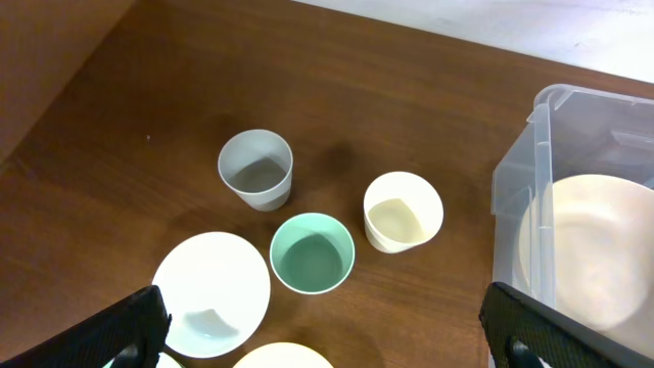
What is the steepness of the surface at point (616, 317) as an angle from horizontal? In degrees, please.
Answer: 4
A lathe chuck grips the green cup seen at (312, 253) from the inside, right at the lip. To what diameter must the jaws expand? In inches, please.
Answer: 2.8
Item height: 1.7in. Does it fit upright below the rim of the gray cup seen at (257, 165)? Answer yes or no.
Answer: Yes
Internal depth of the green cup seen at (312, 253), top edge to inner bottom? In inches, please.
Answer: 3.0
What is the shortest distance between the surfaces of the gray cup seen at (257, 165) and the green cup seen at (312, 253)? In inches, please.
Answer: 1.4
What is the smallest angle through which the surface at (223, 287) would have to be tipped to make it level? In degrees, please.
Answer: 9
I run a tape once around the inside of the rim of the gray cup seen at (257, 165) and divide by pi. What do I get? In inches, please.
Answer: 2.8
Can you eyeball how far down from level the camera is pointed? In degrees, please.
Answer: 66
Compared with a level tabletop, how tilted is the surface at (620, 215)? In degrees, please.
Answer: 56
